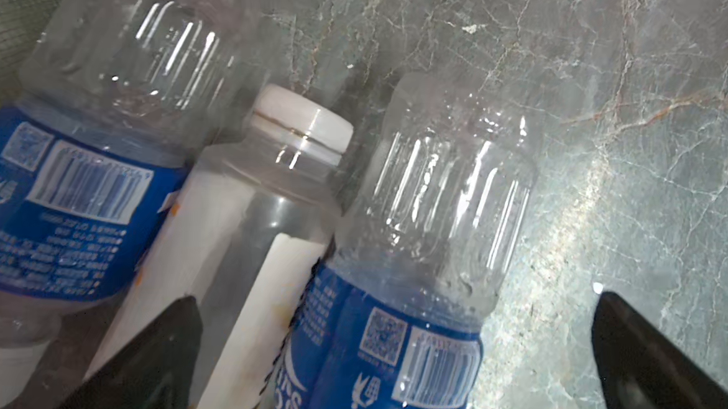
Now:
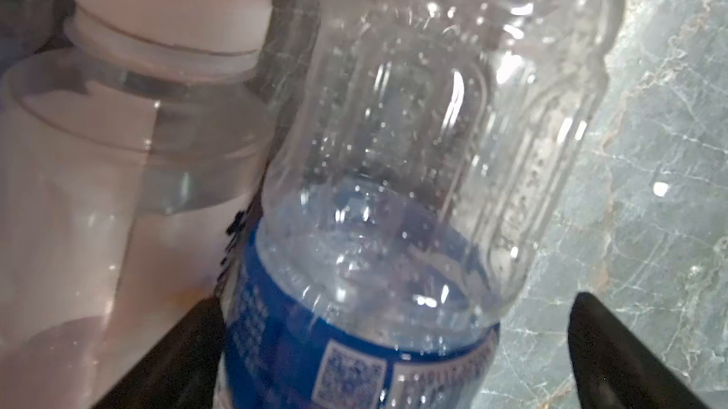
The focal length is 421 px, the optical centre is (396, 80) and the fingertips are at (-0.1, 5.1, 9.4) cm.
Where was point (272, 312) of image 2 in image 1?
[338, 295]
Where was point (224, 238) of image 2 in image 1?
[308, 273]
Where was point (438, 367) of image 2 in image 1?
[439, 337]
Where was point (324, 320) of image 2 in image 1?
[371, 295]
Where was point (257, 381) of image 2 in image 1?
[320, 349]
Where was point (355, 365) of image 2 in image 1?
[388, 321]
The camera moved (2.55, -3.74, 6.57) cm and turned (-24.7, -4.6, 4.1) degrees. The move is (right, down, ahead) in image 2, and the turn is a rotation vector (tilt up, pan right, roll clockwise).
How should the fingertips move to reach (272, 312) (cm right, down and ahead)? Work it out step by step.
In image 1: (338, 295)
Lens distortion: small
With the camera's turn undone = (338, 295) rotated by (24.7, 4.6, -4.1) degrees = (385, 99)
Disparity in y = 99 - 312 = -213 px
Pixels from centre = 99 - 80 = 19 px
Depth = (focal length · move down - pixels from centre · move ahead) / disparity = (421 · (-3.74) - 19 · 6.57) / (-213) = (-1574.54 - 124.83) / (-213) = -1699.37 / (-213) = 8.0 cm
Right of the camera ≈ -2.3 cm
Down from the camera ≈ 4.1 cm
From the fingertips = (right, down, depth) - fingertips = (-2.3, 4.1, 8.0) - (-0.1, 5.1, 9.4) = (-2.2, -1.0, -1.4) cm
Would the fingertips close on that exact spot? maybe
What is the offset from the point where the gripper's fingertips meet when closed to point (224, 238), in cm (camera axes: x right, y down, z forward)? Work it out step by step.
In image 1: (308, 273)
Lens distortion: small
With the camera's turn undone = (308, 273) rotated by (24.7, 4.6, -4.1) degrees = (356, 82)
Disparity in y = 82 - 238 = -156 px
Pixels from centre = 82 - 80 = 2 px
Depth = (focal length · move down - pixels from centre · move ahead) / disparity = (421 · (-3.74) - 2 · 6.57) / (-156) = (-1574.54 - 13.14) / (-156) = -1587.68 / (-156) = 10.2 cm
Right of the camera ≈ -4.1 cm
Down from the camera ≈ 3.6 cm
From the fingertips = (right, down, depth) - fingertips = (-4.1, 3.6, 10.2) - (-0.1, 5.1, 9.4) = (-4.0, -1.5, 0.8) cm
Would the fingertips close on that exact spot? maybe
